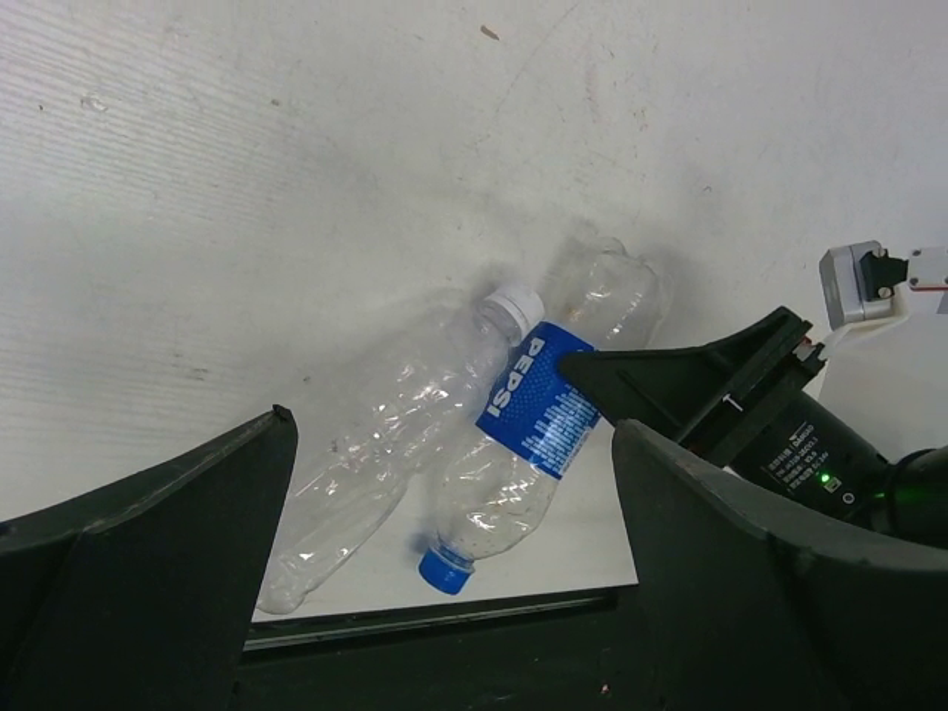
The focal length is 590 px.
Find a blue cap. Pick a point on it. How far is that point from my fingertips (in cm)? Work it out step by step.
Where the fingertips would meet: at (451, 429), depth ≈ 14.9 cm
Blue cap: at (442, 576), depth ≈ 33.7 cm
Ahead = object depth - fingertip depth = 33.7 - 14.9 = 18.8 cm
Right of the fingertips ≈ -1.2 cm
Down from the fingertips ≈ 10.7 cm
Distance = √(ahead² + right² + down²) = √(18.8² + (-1.2)² + 10.7²) = 21.7 cm
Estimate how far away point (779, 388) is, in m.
0.272
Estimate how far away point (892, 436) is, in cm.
54.5
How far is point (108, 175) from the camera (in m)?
0.236
